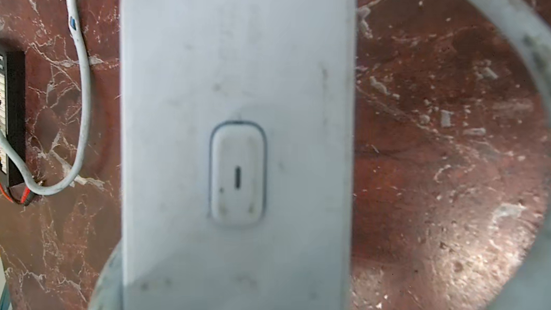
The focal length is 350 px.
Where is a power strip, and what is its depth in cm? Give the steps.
Position in the image: (239, 30)
Endpoints: (122, 182), (351, 182)
Size in pixels = 351 - 122 = 229 px
Real size: about 3.9 cm
Depth = focal length * real size / size in pixels = 350 * 3.9 / 229 = 6.0 cm
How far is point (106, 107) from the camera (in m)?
0.298
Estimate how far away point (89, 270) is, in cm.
35.2
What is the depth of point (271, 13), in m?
0.060
